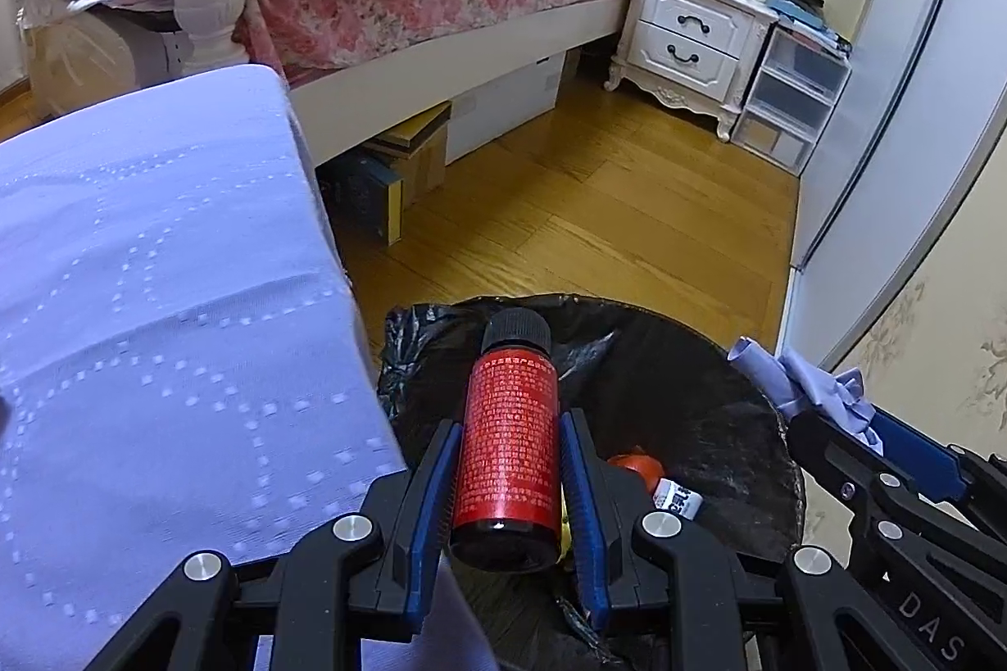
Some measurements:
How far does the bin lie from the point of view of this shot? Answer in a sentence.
From the viewpoint of this photo, the bin is 34.9 cm away.

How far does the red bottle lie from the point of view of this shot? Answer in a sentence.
From the viewpoint of this photo, the red bottle is 10.9 cm away.

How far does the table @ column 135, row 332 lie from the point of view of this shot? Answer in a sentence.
From the viewpoint of this photo, the table is 14.6 cm away.

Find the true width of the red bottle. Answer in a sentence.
The true width of the red bottle is 2.2 cm.

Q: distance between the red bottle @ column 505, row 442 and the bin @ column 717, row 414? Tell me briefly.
Straight-line distance, the red bottle to the bin: 29.3 cm.

